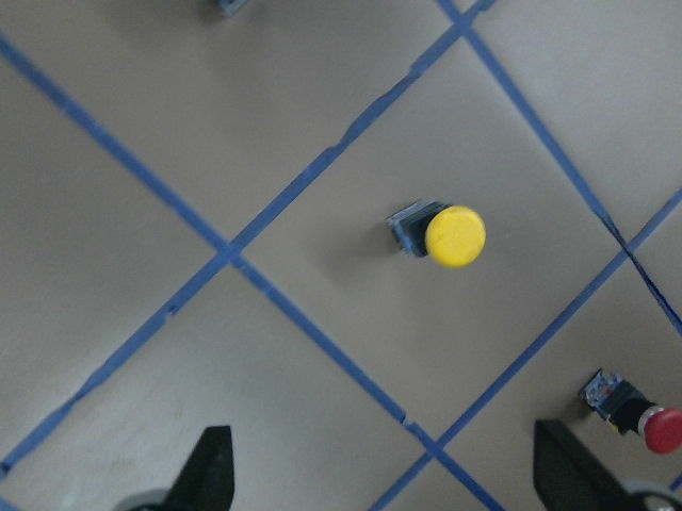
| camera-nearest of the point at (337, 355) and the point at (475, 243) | the point at (475, 243) |
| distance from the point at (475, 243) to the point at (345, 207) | 4.0 in |
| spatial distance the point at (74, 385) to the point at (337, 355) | 7.2 in |
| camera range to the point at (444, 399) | 16.0 in |
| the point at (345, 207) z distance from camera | 14.1 in |
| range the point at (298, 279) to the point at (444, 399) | 6.3 in |
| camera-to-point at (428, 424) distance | 16.0 in |
